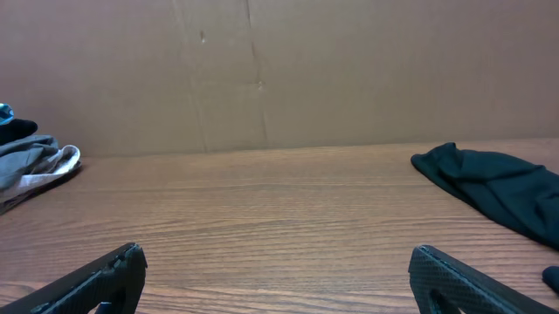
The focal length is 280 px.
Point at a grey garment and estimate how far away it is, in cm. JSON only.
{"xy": [28, 153], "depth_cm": 54.1}
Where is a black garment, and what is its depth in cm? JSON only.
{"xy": [20, 127], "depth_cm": 55.7}
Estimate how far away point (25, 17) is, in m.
0.58
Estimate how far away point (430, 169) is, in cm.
47.5
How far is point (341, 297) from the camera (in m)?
0.29
